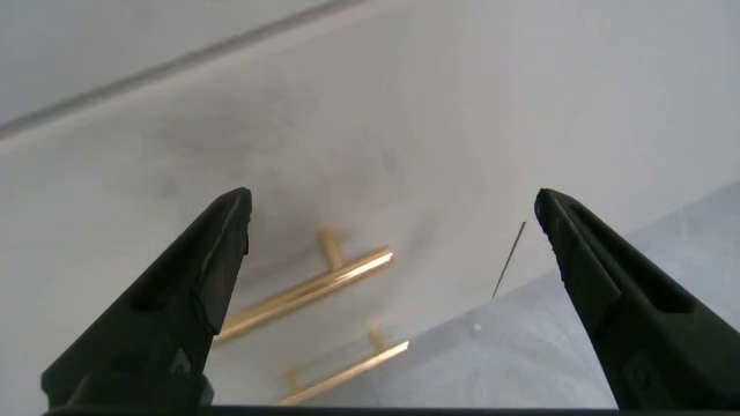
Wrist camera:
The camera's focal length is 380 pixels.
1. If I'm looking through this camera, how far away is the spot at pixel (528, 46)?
approx. 17.9 cm
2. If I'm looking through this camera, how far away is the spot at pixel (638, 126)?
approx. 29.1 cm
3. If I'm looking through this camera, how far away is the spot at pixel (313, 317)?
approx. 29.5 cm
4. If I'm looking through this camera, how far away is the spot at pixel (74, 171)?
approx. 13.0 cm
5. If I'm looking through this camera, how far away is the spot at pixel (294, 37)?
approx. 13.1 cm
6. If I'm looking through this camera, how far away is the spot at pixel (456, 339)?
approx. 62.6 cm
